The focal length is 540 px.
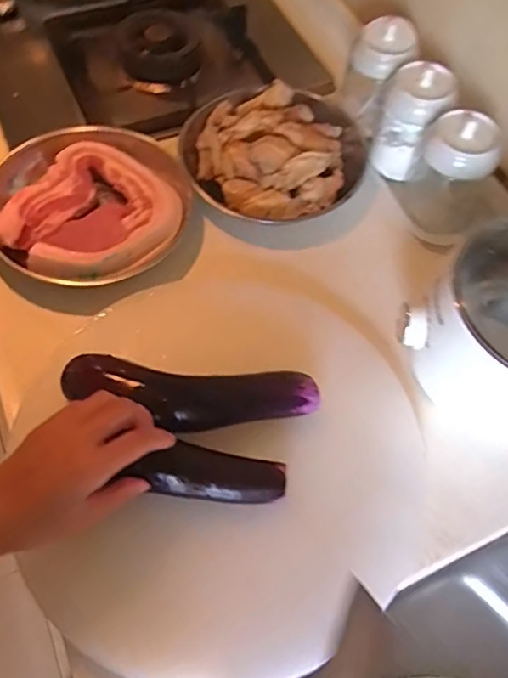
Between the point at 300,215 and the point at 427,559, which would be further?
the point at 300,215

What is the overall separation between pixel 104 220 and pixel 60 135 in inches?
5.39

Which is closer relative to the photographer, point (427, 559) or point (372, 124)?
point (427, 559)

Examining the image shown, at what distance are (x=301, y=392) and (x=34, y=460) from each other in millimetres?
224

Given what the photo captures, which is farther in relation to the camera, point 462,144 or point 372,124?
point 372,124

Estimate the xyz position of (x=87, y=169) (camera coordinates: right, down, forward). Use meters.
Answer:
(-0.198, -0.201, 0.637)

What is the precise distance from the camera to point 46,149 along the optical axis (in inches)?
24.89

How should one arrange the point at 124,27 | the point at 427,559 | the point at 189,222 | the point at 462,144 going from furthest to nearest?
the point at 124,27, the point at 189,222, the point at 462,144, the point at 427,559

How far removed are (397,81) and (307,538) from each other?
495 mm

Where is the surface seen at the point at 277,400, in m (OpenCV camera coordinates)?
(0.021, 0.055, 0.477)

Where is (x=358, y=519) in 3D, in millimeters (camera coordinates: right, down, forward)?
(96, 166, 494)

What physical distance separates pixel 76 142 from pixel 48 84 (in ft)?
0.998

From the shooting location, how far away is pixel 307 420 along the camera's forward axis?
0.528m

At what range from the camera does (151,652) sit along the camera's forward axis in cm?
43.4

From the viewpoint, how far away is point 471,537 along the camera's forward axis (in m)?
0.477

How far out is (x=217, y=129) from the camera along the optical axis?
0.665m

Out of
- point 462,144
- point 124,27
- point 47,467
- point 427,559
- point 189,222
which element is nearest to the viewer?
point 47,467

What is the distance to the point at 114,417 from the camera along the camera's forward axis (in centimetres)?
39.9

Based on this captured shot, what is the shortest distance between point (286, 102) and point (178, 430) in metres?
0.451

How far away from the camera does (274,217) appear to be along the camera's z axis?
625mm

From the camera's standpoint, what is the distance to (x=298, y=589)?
0.473 meters

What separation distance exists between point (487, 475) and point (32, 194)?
22.01 inches

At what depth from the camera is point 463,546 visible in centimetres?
47.2
